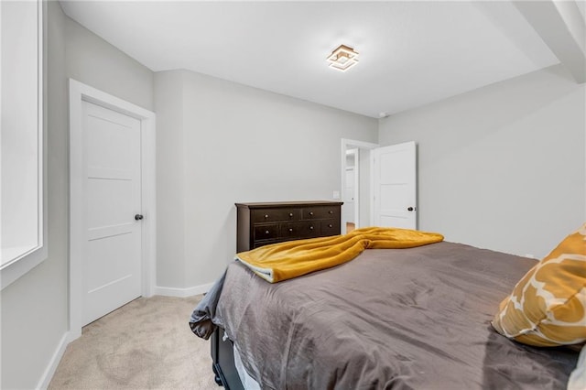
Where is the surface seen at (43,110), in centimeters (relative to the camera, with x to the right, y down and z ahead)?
(-156, -53, 152)

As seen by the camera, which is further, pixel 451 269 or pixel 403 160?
pixel 403 160

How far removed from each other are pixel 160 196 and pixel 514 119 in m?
4.36

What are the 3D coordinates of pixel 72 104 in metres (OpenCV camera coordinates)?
(-1.78, -0.73, 1.96)

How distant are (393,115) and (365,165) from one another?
1.06 meters

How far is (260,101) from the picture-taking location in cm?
332

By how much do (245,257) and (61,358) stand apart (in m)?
1.57

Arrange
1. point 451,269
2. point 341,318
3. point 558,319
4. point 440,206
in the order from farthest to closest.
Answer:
point 440,206 → point 451,269 → point 341,318 → point 558,319

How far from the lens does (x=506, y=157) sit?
3.06m

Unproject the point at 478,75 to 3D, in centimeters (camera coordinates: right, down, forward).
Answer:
(222, -143, 291)

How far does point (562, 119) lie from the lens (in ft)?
8.70

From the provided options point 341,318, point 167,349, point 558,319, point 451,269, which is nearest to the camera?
point 558,319

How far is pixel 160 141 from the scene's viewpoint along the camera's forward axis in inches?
110

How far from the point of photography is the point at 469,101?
338 cm

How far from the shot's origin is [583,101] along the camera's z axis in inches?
99.7

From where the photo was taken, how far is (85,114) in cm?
216

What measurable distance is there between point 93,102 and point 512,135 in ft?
15.1

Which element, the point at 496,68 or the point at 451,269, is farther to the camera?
the point at 496,68

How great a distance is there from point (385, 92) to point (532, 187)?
212 cm

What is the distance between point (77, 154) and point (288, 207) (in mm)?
2061

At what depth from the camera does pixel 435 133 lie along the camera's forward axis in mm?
3793

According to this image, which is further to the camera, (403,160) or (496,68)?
(403,160)

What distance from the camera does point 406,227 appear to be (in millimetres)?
4020
